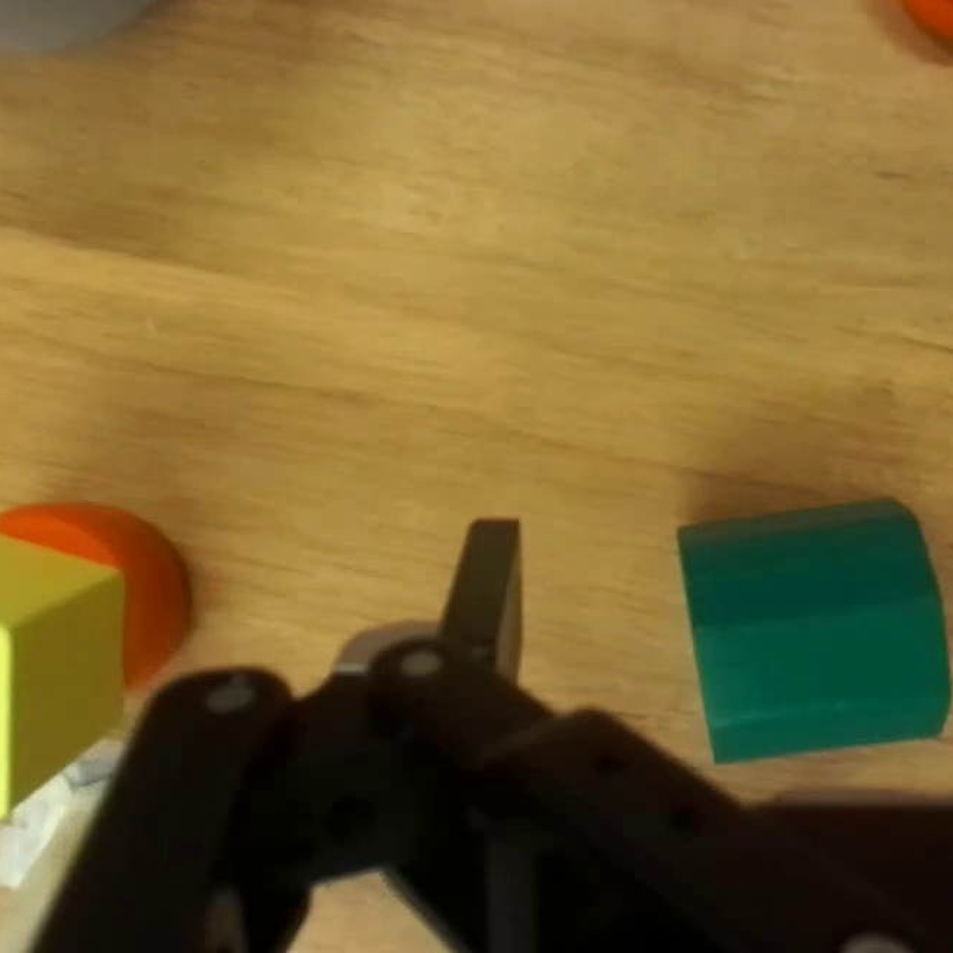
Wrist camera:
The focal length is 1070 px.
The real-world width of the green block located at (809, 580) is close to 3.7 centimeters.
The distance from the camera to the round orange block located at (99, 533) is 18.2 centimeters.
